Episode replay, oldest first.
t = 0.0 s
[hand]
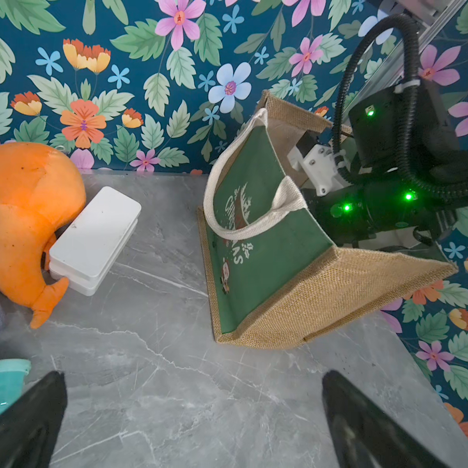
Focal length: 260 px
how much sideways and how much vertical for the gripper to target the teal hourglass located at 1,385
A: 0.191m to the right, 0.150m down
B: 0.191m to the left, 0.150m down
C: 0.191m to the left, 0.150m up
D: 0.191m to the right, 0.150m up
B

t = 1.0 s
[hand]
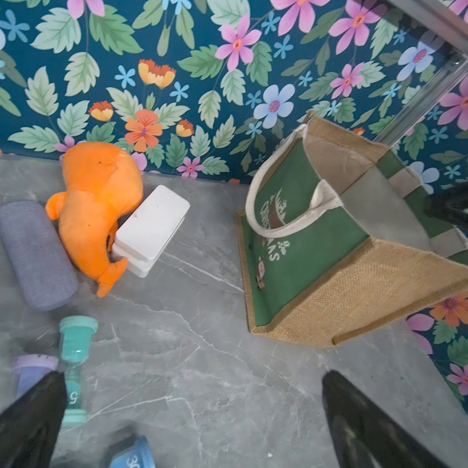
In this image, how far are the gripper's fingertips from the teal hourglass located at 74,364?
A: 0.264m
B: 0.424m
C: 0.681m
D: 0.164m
A

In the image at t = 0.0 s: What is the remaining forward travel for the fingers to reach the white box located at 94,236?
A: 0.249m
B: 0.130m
A

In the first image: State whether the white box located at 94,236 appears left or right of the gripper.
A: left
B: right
A

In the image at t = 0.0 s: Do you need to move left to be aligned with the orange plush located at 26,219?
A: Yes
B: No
A

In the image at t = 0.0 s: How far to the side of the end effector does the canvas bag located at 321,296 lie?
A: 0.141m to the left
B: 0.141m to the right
B

